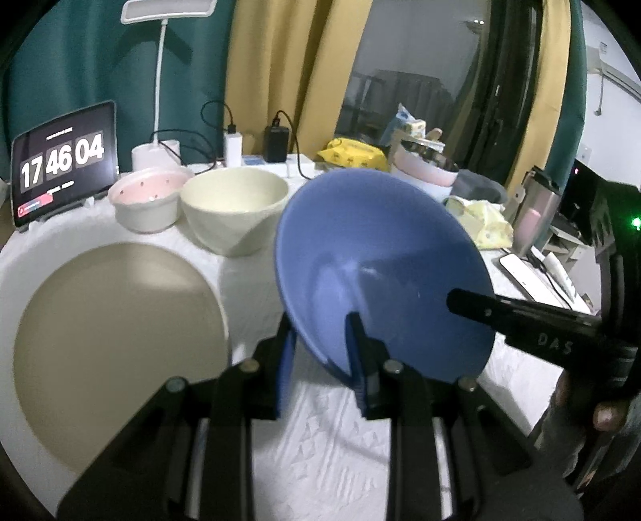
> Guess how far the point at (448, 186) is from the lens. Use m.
I'd say 0.361 m.
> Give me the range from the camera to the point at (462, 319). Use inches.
I'd say 6.4 in.
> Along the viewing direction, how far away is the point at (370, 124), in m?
It's roughly 0.849 m from the lens.
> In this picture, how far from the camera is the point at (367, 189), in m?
The depth is 0.184 m.
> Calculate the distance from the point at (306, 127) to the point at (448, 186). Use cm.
approx 29.6 cm
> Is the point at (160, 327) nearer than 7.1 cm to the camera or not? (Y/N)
N
